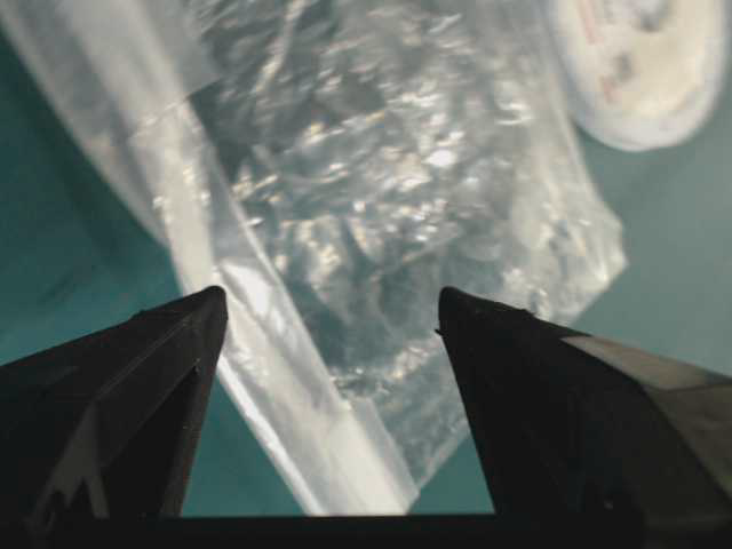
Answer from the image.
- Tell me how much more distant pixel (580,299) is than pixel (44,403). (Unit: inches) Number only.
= 10.1
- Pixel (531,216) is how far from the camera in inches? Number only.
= 12.4
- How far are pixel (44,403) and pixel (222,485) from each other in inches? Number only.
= 6.1
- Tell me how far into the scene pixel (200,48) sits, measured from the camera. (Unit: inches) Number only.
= 8.4
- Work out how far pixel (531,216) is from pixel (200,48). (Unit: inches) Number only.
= 6.4
